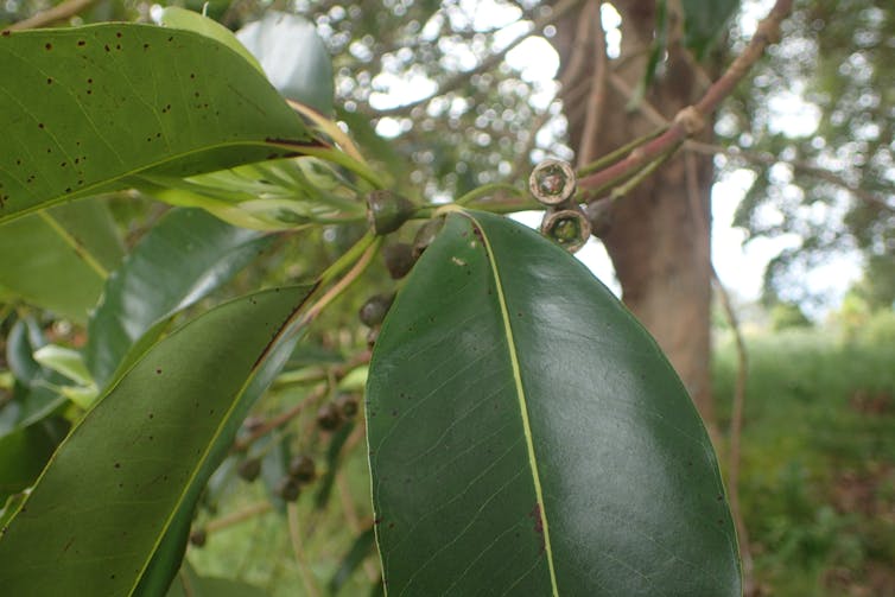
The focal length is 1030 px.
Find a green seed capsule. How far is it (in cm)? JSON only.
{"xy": [387, 211], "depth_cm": 25.2}
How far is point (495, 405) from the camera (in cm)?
21.1
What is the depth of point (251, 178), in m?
0.270
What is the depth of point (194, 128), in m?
0.227
